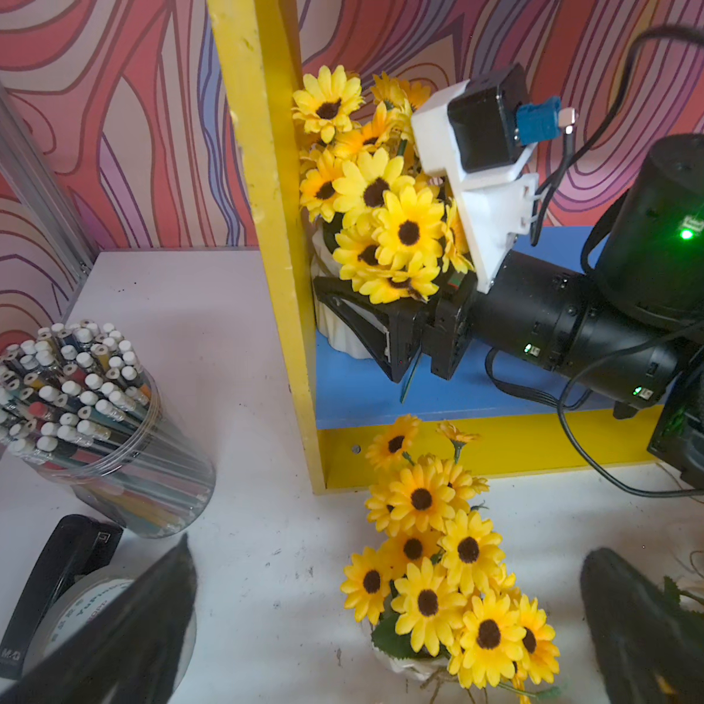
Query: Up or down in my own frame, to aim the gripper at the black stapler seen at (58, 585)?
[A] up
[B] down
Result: B
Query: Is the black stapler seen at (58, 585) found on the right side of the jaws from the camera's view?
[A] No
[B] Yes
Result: A
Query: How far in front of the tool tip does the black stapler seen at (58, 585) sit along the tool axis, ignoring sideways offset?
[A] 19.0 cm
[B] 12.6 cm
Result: B
